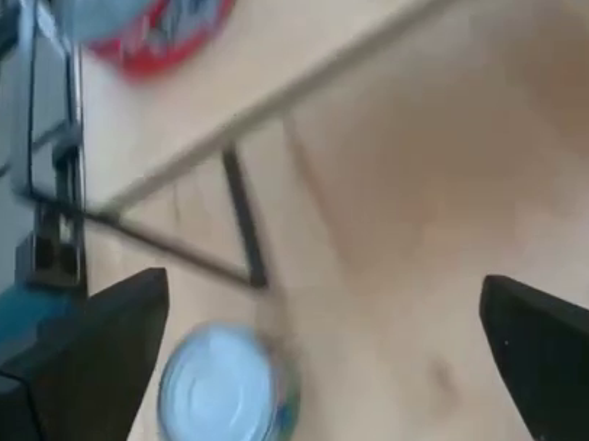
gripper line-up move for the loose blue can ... 4.5 centimetres to the left / 13.9 centimetres down
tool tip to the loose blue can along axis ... 11.9 centimetres
